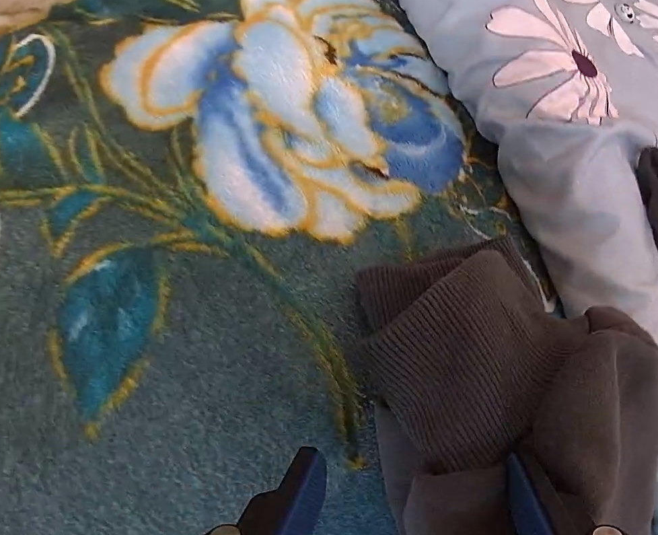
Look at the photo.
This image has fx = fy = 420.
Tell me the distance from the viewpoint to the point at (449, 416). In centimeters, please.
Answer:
11.2 centimeters.
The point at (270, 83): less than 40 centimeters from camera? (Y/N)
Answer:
Y.
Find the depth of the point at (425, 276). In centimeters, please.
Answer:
15.0 centimeters.
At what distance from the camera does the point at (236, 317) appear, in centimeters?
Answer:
13.5 centimeters.
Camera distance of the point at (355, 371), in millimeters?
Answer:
147 millimeters.
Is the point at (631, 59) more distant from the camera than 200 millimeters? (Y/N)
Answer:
Y.
